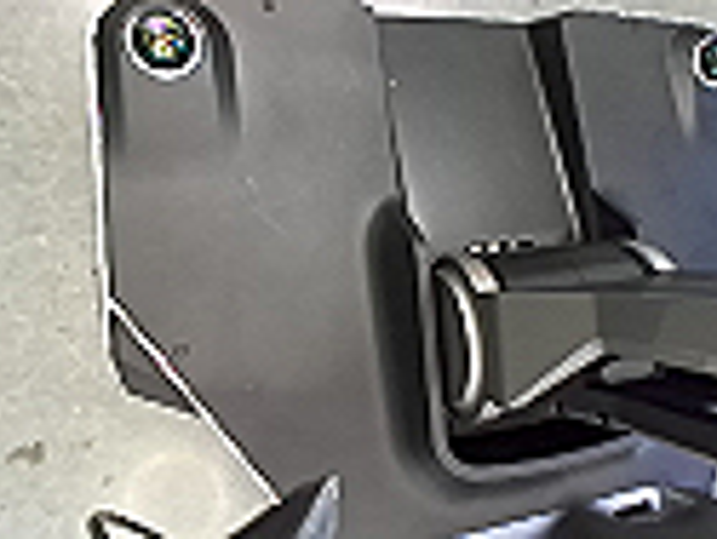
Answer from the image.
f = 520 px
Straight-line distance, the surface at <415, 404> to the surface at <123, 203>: 26.0 cm.
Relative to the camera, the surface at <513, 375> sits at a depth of 31.9 cm.
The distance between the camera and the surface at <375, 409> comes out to 39.8 cm.
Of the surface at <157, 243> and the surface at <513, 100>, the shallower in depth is the surface at <157, 243>.
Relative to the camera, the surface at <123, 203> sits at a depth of 39.4 cm.
